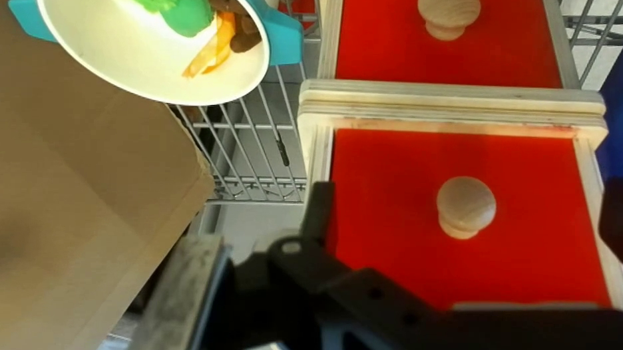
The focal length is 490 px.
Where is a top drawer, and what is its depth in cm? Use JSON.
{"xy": [508, 51], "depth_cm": 25.6}
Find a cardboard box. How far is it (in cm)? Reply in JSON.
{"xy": [86, 184], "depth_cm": 37.2}
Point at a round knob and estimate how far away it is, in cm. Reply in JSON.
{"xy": [464, 196], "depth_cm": 19.5}
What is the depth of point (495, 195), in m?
0.214
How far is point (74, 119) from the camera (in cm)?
34.9
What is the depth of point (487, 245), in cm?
20.2
